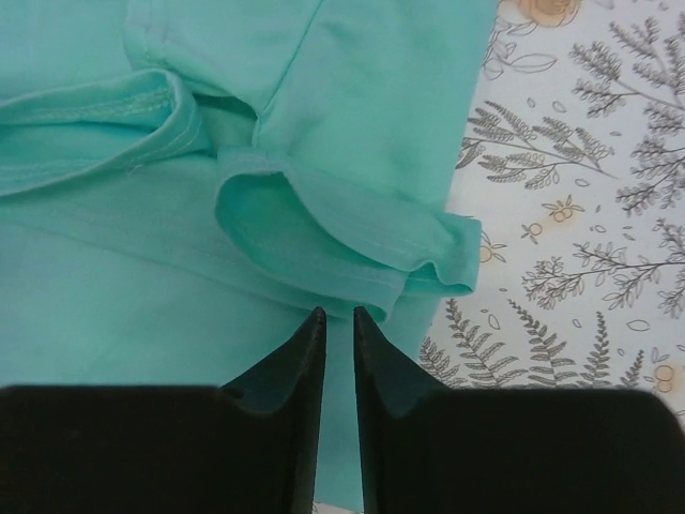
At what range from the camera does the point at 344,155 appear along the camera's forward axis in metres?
0.188

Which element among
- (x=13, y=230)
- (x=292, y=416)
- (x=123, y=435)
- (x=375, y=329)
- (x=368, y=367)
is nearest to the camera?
(x=123, y=435)

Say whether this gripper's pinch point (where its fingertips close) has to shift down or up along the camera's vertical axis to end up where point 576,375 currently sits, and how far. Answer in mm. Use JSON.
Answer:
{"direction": "down", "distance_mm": 36}

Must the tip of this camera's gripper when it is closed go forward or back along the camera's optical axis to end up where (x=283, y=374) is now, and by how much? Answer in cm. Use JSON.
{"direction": "back", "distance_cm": 6.2}

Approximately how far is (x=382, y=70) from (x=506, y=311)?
0.126 meters

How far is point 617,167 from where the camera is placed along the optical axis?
0.196 m

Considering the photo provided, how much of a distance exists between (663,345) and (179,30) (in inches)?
10.28

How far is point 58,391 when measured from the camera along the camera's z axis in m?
0.034

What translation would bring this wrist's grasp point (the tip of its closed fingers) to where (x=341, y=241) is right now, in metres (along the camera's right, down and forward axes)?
(0.001, -0.027, 0.020)

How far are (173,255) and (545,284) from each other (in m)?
0.174

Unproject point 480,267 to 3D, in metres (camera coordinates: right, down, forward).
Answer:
(0.066, 0.003, 0.201)

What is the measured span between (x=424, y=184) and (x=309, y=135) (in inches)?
2.18

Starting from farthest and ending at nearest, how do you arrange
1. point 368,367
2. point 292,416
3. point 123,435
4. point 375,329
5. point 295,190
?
point 295,190
point 375,329
point 368,367
point 292,416
point 123,435

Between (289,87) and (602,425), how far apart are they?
0.572 feet

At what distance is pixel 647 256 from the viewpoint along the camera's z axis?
0.198m

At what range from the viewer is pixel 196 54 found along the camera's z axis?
0.168m

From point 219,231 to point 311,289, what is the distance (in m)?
0.049

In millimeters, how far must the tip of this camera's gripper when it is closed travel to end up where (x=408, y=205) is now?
61

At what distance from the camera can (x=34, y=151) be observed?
17.8cm

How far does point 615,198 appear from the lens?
197 mm

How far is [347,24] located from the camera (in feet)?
0.589

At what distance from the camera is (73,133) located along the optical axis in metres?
0.178

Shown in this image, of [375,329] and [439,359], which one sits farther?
[439,359]

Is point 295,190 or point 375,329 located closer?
point 375,329

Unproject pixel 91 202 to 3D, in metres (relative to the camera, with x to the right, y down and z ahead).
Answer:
(-0.110, -0.026, 0.183)

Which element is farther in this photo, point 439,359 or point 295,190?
point 439,359

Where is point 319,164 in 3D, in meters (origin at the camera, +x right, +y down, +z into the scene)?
(-0.010, -0.043, 0.187)
